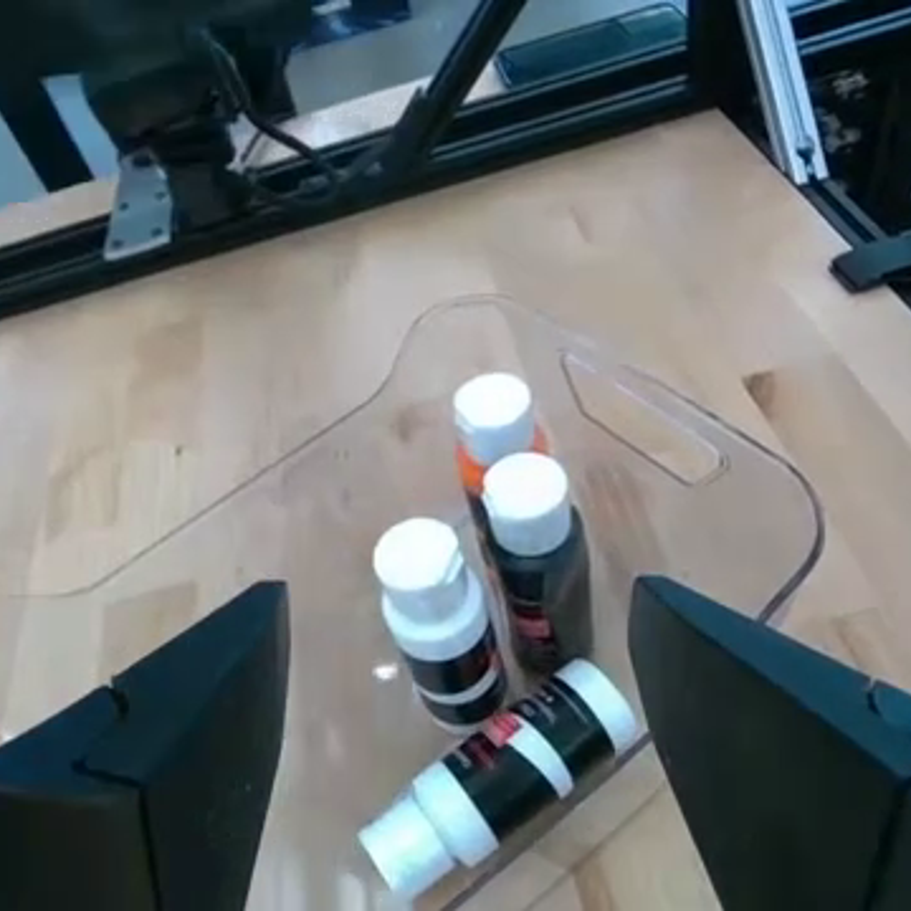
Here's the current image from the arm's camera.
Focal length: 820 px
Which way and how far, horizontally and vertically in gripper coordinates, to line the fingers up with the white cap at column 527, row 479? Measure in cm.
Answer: 3.2 right, 3.0 down
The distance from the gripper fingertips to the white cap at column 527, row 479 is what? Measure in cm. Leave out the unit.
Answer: 13.2
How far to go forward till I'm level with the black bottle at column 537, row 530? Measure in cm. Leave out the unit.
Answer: 11.9
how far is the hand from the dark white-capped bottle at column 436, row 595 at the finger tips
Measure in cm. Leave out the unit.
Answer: 12.7
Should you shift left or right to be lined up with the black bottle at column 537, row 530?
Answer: right
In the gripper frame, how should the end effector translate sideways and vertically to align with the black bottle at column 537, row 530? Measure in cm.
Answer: 3.5 right, 4.3 down
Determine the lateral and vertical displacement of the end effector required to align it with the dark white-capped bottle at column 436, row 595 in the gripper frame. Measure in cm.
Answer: 0.6 right, 6.0 down
